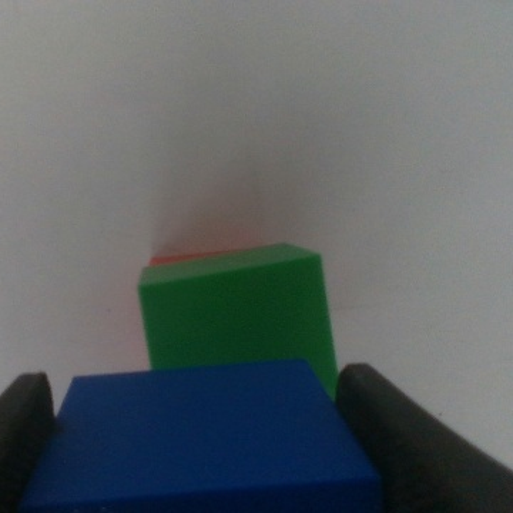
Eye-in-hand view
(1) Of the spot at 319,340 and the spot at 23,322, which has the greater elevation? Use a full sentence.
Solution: Of the spot at 319,340 and the spot at 23,322, the spot at 319,340 is higher.
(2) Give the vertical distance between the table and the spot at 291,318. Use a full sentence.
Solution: Measured up from the table, the spot at 291,318 is at 3.3 inches.
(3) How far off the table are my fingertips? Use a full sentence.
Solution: To bring its tips level with the table, the hand must descend 5.5 inches.
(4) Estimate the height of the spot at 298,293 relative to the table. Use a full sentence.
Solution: Measured up from the table, the spot at 298,293 is at 3.3 inches.
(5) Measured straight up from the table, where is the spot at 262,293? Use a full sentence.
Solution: The spot at 262,293 is 3.3 inches above the table.
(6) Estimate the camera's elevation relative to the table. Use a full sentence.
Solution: The lens's height over the table is 10.1 inches.
